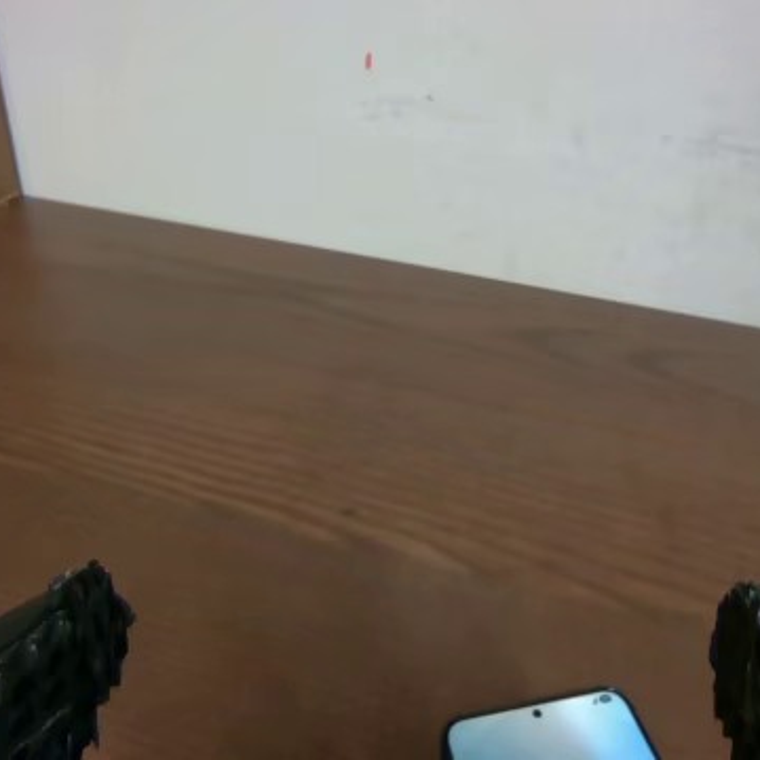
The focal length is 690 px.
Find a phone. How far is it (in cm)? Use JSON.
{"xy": [575, 727], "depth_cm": 24.8}
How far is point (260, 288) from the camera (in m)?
0.554
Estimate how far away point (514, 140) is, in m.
0.556
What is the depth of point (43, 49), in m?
0.602
